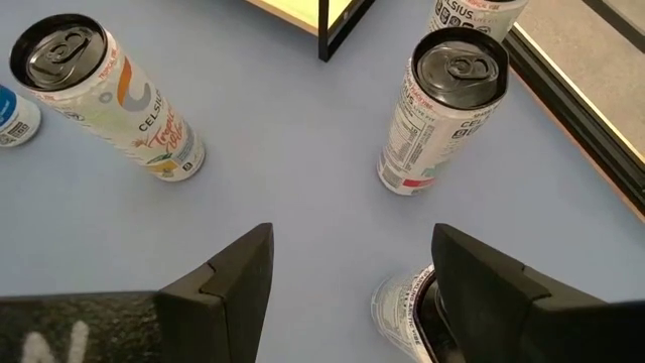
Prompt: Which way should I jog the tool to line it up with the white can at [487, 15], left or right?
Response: Right.

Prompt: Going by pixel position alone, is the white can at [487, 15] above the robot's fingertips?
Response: Yes.

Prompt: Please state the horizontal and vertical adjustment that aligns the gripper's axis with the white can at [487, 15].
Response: Right 89 millimetres, up 81 millimetres.

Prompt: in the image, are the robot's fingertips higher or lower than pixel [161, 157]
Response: Lower.

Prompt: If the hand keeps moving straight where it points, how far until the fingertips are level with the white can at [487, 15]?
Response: About 129 millimetres.

